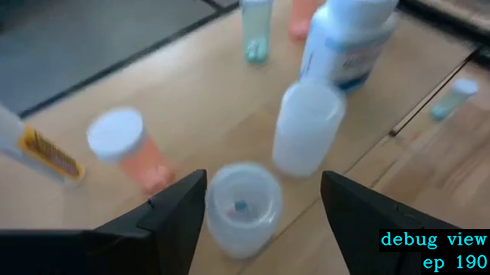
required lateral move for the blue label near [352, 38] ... right
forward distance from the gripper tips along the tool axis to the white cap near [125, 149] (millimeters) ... 9
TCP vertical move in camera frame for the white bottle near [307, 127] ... up
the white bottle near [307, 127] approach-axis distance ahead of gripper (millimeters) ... 21
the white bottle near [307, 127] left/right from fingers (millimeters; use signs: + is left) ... -20
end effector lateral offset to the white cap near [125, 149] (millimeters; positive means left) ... 66
